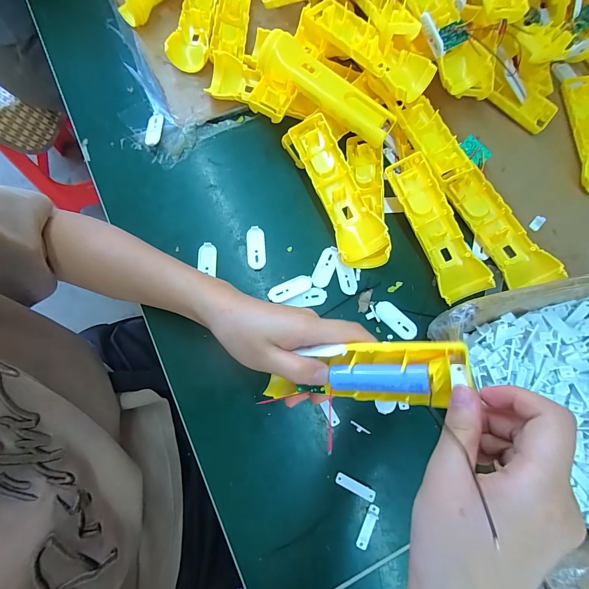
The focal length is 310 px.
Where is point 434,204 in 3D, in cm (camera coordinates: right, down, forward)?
(15.0, -9.6, 33.8)

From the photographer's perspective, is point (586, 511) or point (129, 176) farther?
point (129, 176)

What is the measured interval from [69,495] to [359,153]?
0.418 metres

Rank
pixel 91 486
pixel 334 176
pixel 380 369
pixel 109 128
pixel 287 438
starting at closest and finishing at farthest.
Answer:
pixel 380 369, pixel 91 486, pixel 287 438, pixel 334 176, pixel 109 128

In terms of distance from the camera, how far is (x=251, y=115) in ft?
1.319

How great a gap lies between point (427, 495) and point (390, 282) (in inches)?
8.66

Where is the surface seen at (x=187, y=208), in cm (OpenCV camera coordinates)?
(-12.6, -10.1, 37.1)

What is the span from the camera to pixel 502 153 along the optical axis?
40.9cm

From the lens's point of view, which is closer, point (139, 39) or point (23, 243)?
point (23, 243)

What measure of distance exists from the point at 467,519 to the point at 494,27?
48.5 centimetres

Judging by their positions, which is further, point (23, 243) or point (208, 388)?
point (208, 388)

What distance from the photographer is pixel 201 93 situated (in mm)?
395

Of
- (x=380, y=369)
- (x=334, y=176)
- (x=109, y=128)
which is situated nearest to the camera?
(x=380, y=369)

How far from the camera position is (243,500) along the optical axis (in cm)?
29.5

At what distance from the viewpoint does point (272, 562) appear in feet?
0.924

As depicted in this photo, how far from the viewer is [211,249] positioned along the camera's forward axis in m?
0.355

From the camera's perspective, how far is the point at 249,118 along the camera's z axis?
0.403 metres

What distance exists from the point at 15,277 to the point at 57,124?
28.55 inches

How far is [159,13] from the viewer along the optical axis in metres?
0.436

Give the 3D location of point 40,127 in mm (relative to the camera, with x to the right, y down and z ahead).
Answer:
(-610, -401, 756)

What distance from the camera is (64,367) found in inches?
11.74

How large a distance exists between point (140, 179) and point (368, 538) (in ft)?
1.475

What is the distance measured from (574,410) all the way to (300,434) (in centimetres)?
24.6
